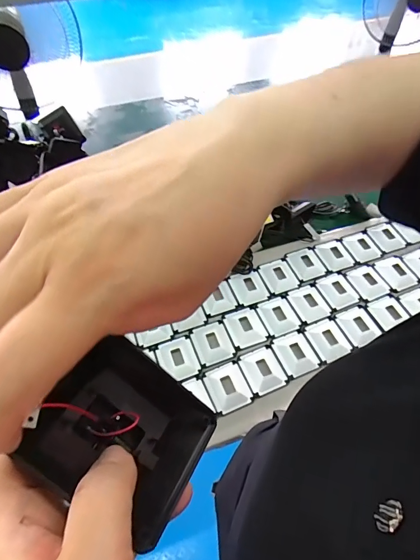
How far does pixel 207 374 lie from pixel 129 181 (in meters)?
0.56

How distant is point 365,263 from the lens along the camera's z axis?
2.641ft

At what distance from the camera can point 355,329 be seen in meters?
0.69

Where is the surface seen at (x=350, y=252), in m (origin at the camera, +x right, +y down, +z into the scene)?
(0.313, -0.062, 0.817)

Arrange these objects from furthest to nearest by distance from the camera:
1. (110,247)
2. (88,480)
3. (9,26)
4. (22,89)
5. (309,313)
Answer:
(22,89)
(9,26)
(309,313)
(88,480)
(110,247)

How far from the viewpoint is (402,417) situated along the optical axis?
19.0cm

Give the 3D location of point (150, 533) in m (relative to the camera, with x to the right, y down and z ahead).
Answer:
(-0.024, 0.103, 0.150)

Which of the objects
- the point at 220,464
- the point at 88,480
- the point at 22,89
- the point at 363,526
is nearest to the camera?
the point at 88,480

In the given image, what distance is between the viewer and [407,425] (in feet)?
0.61

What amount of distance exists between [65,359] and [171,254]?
0.143ft

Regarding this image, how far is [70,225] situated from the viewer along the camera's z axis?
11.0 cm

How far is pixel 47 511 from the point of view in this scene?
136 millimetres

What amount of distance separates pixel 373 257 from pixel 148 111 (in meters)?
0.85

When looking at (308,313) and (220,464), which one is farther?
(308,313)

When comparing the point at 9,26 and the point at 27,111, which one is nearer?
the point at 9,26

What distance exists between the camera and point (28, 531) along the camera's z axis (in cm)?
12.4

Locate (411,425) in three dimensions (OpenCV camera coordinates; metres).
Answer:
(0.101, 0.073, 0.184)

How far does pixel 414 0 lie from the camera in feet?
5.80

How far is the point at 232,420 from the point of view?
0.59 meters

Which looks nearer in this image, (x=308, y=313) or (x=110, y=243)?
(x=110, y=243)

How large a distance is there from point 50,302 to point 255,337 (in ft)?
1.96

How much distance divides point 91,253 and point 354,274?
74.5 centimetres
